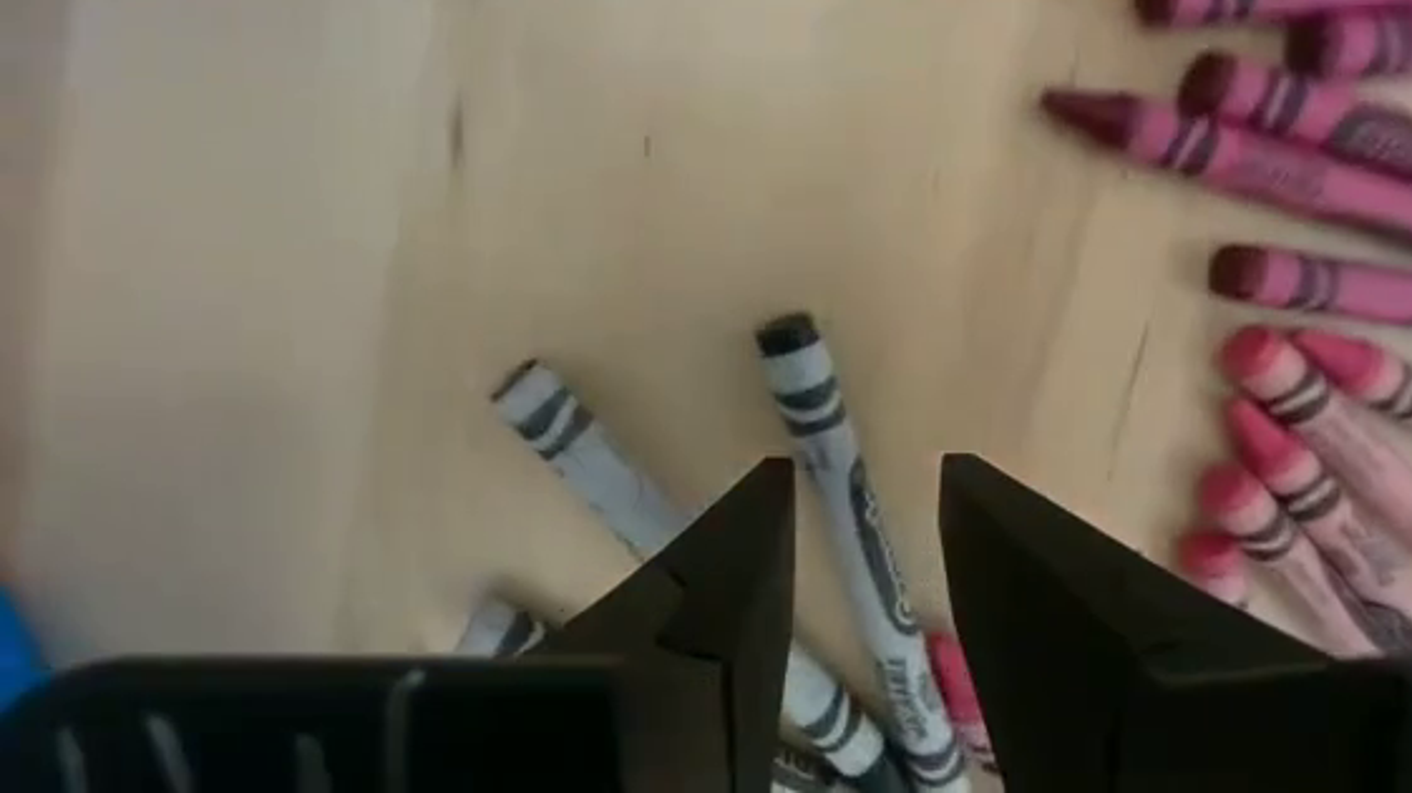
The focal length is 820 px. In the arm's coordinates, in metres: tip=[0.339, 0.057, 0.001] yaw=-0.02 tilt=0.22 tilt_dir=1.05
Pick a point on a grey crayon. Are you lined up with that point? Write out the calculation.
Grey crayon: pixel (796, 363)
Spot straight below the gripper: (868, 464)
Gap right in the picture ≈ -0.010 m
Gap up in the picture ≈ 0.016 m
Picture right, in the arm's axes = (cos(yaw), sin(yaw)) = (cos(-0.02), sin(-0.02)) = (1.000, -0.020)
Picture up, in the arm's axes = (-sin(yaw), cos(yaw)) = (0.020, 1.000)
Move = gap right × picture right + gap up × picture up = -0.010 × (1.000, -0.020) + 0.016 × (0.020, 1.000) = (-0.010, 0.016) m
New position = tip + move = (0.339, 0.057) + (-0.010, 0.016) = (0.329, 0.073) m
Length of the move = √((-0.010)² + 0.016²) = 0.019 m
Lined up (within 0.02 m)? 0.019 < 0.02, so yes
